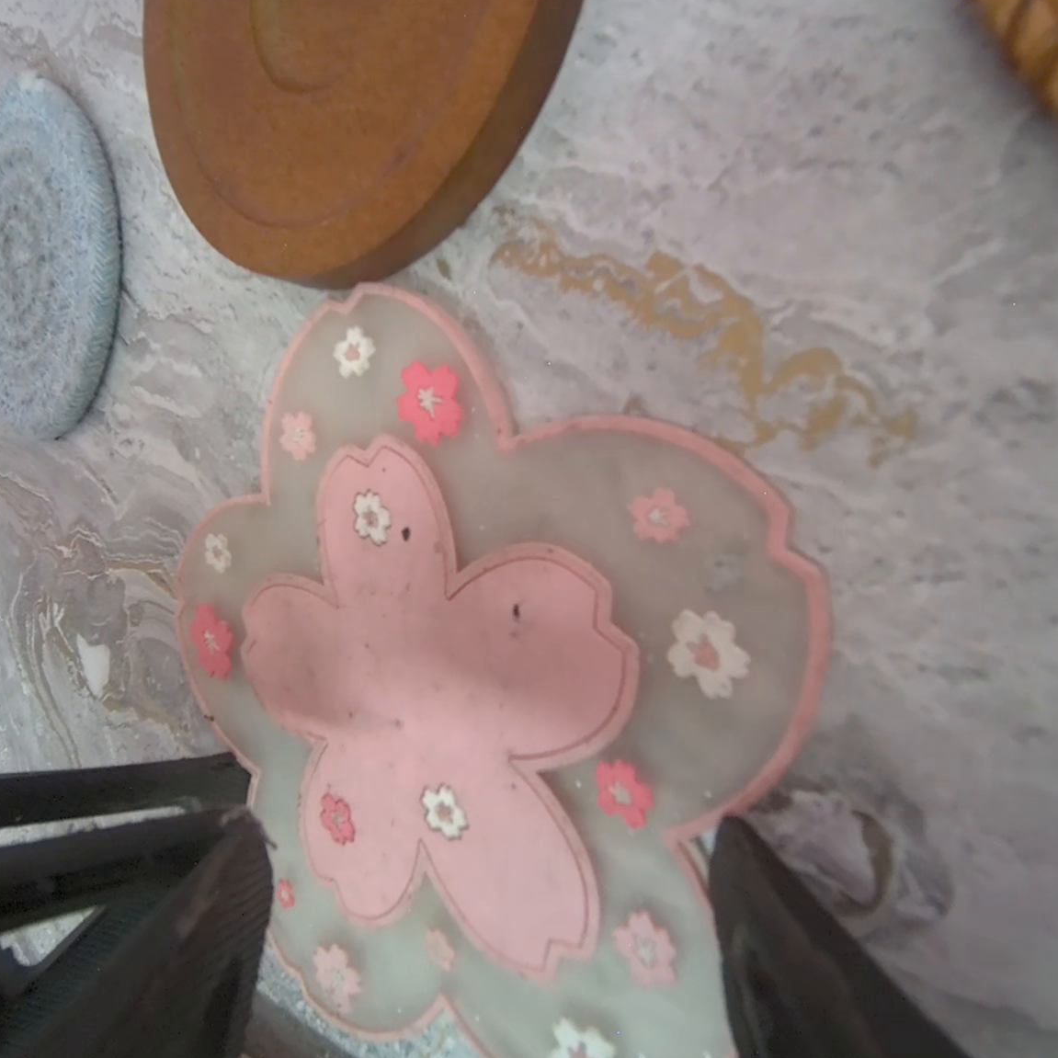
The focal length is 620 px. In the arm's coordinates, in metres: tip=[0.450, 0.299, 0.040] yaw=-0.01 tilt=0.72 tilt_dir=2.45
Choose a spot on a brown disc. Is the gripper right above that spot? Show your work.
Brown disc: pixel (346, 89)
Spot straight below the gripper: (541, 798)
Error right in the image ≈ -0.034 m
Error up in the image ≈ 0.122 m
Image right, in the arm's axes = (cos(yaw), sin(yaw)) = (cos(-0.01), sin(-0.01)) = (1.000, -0.010)
Image up, in the arm's axes = (-sin(yaw), cos(yaw)) = (0.010, 1.000)
Move = error right * image right + error up * image up = -0.034 * (1.000, -0.010) + 0.122 * (0.010, 1.000) = (-0.033, 0.122) m
Target = tip + move = (0.450, 0.299) + (-0.033, 0.122) = (0.417, 0.421) m
Length of the move = sqrt((-0.033)^2 + 0.122^2) = 0.126 m
Lined up (within 0.02 m)? 0.126 >= 0.02, so no
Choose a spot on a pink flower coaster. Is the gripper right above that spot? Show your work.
Pink flower coaster: pixel (506, 637)
Spot straight below the gripper: (541, 798)
Error right in the image ≈ -0.006 m
Error up in the image ≈ 0.027 m
Image right, in the arm's axes = (cos(yaw), sin(yaw)) = (cos(-0.01), sin(-0.01)) = (1.000, -0.010)
Image up, in the arm's axes = (-sin(yaw), cos(yaw)) = (0.010, 1.000)
Move = error right * image right + error up * image up = -0.006 * (1.000, -0.010) + 0.027 * (0.010, 1.000) = (-0.006, 0.027) m
Target = tip + move = (0.450, 0.299) + (-0.006, 0.027) = (0.444, 0.326) m
Length of the move = sqrt((-0.006)^2 + 0.027^2) = 0.028 m
Lined up (within 0.02 m)? 0.028 >= 0.02, so no
